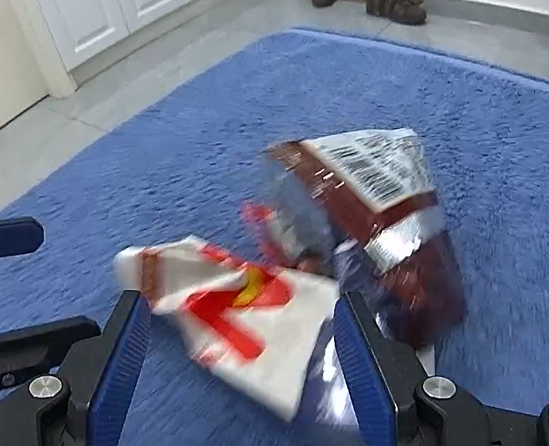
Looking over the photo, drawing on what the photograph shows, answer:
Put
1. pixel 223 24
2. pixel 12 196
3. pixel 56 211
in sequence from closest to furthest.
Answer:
pixel 56 211, pixel 12 196, pixel 223 24

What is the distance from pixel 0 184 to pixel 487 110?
1.517 meters

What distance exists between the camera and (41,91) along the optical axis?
1772 mm

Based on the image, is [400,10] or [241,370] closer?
[241,370]

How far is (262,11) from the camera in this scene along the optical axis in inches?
77.25

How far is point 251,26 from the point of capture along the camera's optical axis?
6.031ft

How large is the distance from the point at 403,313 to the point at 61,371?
9.8 centimetres

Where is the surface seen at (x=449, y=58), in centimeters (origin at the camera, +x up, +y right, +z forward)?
(14.5, 16.0, 35.9)

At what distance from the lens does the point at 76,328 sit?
0.142 metres

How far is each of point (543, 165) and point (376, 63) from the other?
18.5 cm

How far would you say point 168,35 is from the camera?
6.474 feet

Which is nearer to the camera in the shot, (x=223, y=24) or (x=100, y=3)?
(x=100, y=3)

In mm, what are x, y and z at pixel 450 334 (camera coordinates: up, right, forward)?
(-52, 81, 189)

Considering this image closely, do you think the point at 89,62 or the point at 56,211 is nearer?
the point at 56,211

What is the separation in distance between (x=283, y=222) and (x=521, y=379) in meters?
0.133

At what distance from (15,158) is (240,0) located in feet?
4.769

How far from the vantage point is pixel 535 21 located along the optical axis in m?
1.280

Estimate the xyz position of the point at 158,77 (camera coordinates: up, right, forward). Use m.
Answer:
(0.566, -0.450, 1.627)

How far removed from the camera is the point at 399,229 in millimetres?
141

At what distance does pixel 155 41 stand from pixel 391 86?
75.04 inches

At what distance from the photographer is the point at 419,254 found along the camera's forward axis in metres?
0.139

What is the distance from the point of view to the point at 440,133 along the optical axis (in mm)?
289

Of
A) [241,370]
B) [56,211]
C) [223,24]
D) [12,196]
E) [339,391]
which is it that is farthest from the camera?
[223,24]
